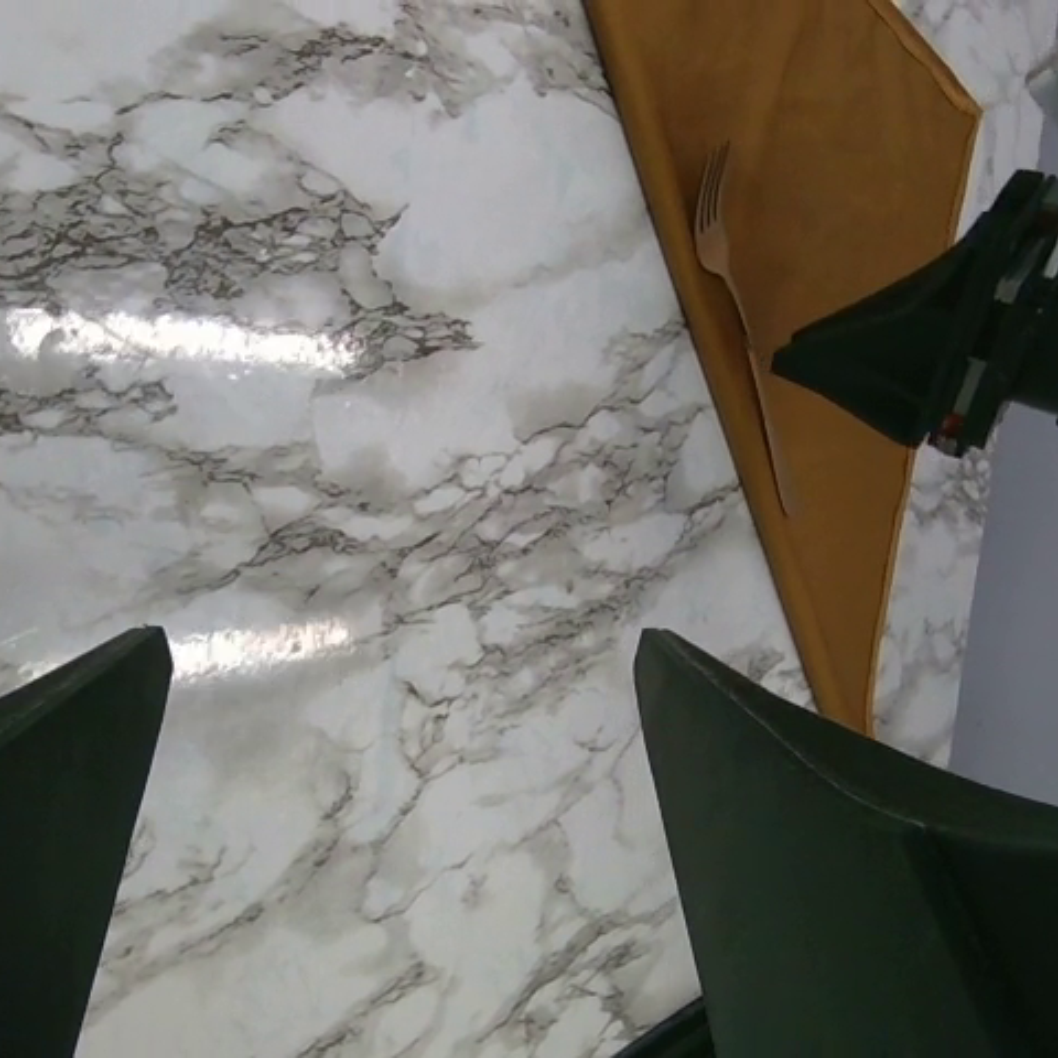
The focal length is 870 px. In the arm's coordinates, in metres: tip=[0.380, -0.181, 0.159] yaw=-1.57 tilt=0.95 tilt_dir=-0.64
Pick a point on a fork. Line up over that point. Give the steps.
Fork: at (710, 236)
Going straight down, the gripper lands at: (114, 546)
Error right in the image ~ 0.281 m
Error up in the image ~ 0.117 m
Image right, in the arm's axes = (cos(yaw), sin(yaw)) = (cos(-1.57), sin(-1.57)) = (0.001, -1.000)
Image up, in the arm's axes = (-sin(yaw), cos(yaw)) = (1.000, 0.001)
Move = error right * image right + error up * image up = 0.281 * (0.001, -1.000) + 0.117 * (1.000, 0.001) = (0.117, -0.281) m
New position = tip + move = (0.380, -0.181) + (0.117, -0.281) = (0.497, -0.462) m
Length of the move = sqrt(0.117**2 + (-0.281)**2) = 0.304 m
Lined up before moving (within 0.02 m)? 0.304 >= 0.02, so no
